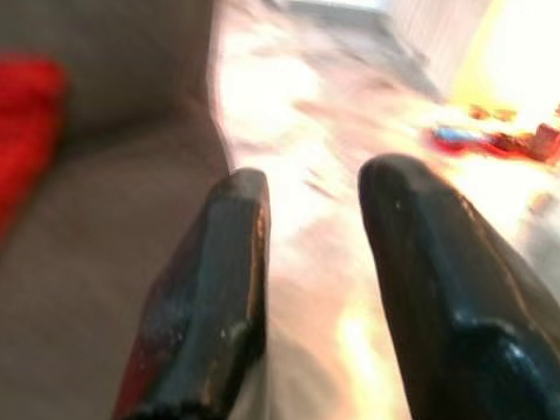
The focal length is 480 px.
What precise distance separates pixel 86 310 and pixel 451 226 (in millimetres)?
308

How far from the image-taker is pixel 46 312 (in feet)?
1.057

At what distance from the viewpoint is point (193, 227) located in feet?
0.239

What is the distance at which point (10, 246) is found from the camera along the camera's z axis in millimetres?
374

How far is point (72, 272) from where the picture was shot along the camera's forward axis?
13.77 inches

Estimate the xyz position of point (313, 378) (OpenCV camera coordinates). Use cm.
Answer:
(6.6, 33.8, 99.0)

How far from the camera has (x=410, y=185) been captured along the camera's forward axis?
0.262ft

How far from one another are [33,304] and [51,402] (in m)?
0.081

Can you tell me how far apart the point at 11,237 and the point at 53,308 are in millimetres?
98

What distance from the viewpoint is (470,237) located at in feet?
0.219

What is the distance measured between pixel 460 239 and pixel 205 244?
3.5cm

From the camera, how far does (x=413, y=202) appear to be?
0.075 metres

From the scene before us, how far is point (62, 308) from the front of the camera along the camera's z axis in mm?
325

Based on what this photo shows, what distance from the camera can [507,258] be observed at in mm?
66

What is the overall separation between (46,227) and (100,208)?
46 mm

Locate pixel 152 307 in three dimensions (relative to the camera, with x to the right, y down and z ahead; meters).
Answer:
(-0.017, 0.013, 0.063)

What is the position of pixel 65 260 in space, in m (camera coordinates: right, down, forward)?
(-0.166, 0.039, 0.359)
